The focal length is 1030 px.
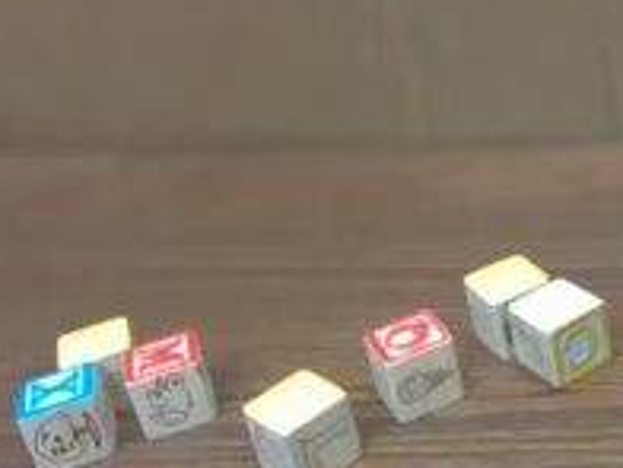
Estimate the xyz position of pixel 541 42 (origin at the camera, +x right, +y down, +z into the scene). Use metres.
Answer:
(0.143, -0.119, 0.628)

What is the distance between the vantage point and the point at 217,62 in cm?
75.9

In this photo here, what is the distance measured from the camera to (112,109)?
830mm

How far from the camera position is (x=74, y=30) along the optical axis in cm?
81.2

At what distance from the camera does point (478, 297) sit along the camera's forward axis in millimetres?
453

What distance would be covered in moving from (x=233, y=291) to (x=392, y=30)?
209 mm

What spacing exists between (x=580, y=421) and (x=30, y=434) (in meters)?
0.223

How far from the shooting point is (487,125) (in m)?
0.676

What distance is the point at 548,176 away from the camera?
24.01 inches

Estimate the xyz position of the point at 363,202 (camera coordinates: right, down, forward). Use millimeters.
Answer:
(34, -19, 643)

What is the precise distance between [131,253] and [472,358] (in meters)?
0.265

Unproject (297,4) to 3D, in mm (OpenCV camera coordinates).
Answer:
(-7, -153, 705)

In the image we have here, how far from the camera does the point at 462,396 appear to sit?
439mm

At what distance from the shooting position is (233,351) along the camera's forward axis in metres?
0.524

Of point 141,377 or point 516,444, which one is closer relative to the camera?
point 516,444

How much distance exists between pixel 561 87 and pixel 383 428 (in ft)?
0.955

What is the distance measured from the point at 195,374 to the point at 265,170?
0.280 metres

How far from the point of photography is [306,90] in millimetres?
733

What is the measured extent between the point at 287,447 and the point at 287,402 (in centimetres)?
1.9
